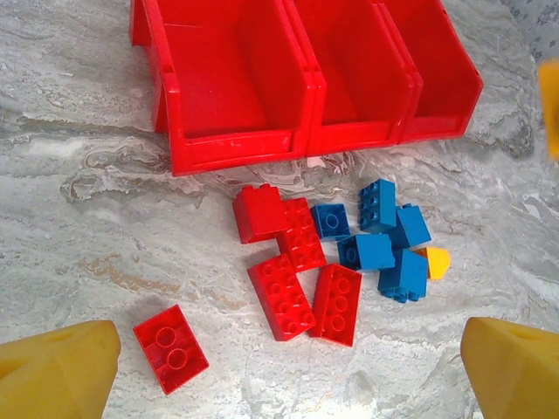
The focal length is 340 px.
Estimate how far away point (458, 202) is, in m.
0.431
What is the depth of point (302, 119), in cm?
29.3
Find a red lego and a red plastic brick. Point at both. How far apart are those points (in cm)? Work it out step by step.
Red lego: at (286, 307), depth ≈ 27.1 cm
Red plastic brick: at (175, 357), depth ≈ 22.7 cm
Difference in the image plane ≈ 7.7 cm
Depth difference = 27.1 - 22.7 = 4.4 cm
Straight-line distance = √(difference in the image plane² + depth difference²) = √(7.7² + 4.4²) = 8.9 cm
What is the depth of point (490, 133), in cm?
51.8
